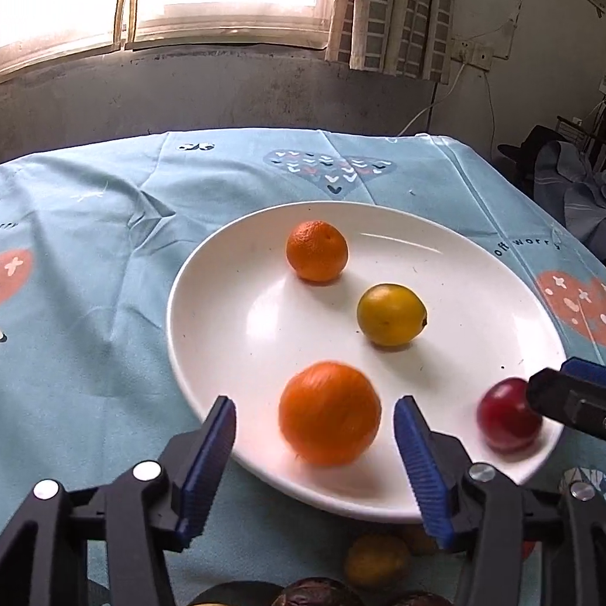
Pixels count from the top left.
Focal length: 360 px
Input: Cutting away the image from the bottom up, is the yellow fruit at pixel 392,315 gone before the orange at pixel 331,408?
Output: no
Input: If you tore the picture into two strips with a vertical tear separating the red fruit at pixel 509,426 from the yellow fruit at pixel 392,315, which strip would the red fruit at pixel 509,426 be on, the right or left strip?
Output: right
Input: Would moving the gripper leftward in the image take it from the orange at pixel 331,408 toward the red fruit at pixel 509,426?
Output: no
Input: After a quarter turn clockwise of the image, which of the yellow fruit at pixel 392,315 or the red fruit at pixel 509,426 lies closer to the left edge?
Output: the red fruit
